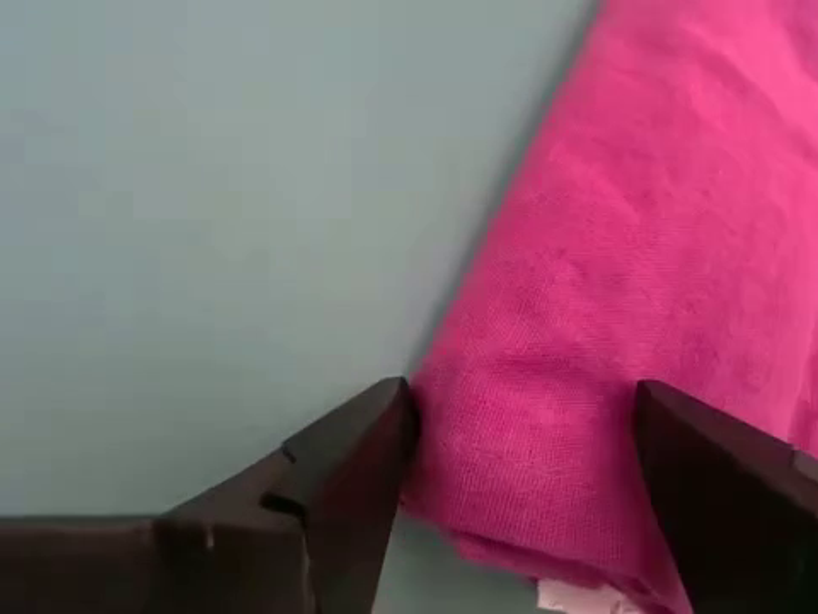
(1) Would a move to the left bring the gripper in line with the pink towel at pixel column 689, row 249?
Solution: No.
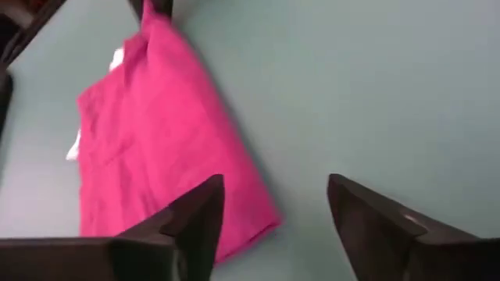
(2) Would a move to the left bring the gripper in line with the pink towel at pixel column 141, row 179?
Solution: Yes.
